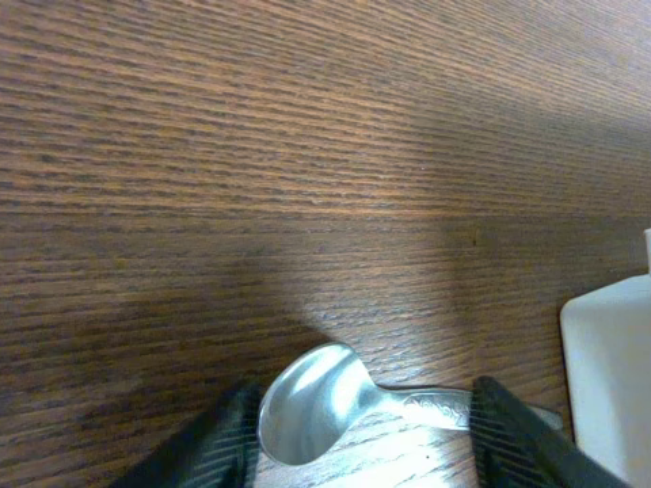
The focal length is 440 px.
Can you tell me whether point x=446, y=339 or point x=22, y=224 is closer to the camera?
point x=22, y=224
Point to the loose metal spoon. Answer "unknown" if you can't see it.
x=313, y=405
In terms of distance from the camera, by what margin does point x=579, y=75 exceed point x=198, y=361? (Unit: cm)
7.7
